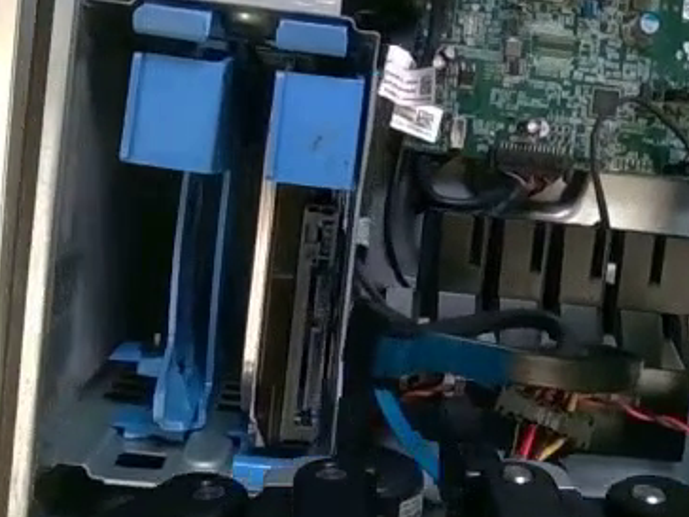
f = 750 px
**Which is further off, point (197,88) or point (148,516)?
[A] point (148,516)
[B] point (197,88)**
[B] point (197,88)

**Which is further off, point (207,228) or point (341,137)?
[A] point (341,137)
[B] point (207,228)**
[B] point (207,228)

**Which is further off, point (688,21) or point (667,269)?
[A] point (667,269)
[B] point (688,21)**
[B] point (688,21)

